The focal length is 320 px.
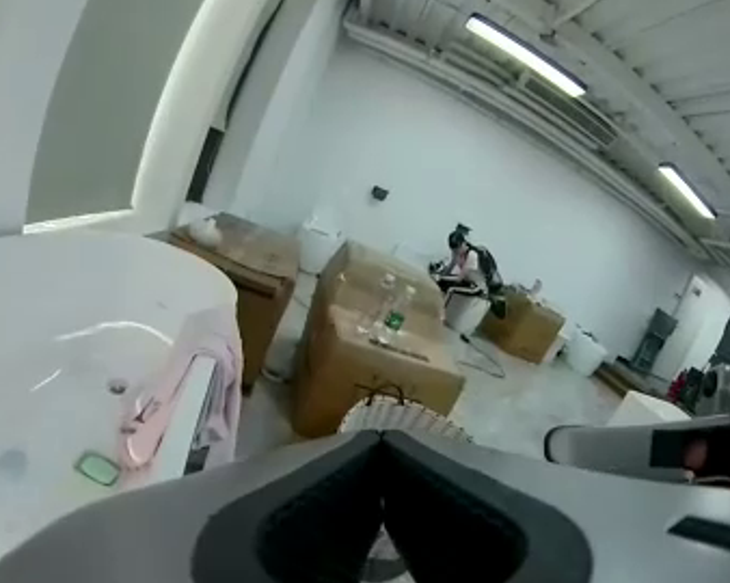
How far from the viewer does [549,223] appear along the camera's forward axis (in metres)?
3.804

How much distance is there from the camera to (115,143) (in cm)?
105.5

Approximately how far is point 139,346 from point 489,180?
3.814 metres

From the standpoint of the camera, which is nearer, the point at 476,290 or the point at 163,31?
the point at 163,31

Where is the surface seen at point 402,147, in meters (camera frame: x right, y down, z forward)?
(0.425, -1.640, 3.496)

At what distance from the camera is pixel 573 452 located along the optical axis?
6.16 inches

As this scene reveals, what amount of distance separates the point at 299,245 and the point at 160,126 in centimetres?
88.9

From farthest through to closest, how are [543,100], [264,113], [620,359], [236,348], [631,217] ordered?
[620,359], [631,217], [543,100], [264,113], [236,348]

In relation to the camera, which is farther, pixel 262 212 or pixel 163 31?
pixel 262 212

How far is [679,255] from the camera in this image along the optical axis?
406.6 centimetres

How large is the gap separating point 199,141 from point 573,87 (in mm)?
2851

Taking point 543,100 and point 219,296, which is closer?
point 219,296

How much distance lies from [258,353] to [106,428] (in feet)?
1.872

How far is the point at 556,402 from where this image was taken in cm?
253.2

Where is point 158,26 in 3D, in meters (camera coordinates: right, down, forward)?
(-0.816, -1.017, 0.926)

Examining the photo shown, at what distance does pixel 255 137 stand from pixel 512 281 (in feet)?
11.206

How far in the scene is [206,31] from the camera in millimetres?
1143

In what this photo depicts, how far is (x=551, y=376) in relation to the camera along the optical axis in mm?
3203

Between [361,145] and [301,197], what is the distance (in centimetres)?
89.8

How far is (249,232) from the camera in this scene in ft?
4.956

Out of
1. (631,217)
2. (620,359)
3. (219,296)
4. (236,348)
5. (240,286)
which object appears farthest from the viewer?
(620,359)

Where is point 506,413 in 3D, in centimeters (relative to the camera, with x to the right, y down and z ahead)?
(94.8, 83.5, 203.4)

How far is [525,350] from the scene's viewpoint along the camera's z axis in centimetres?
341.9
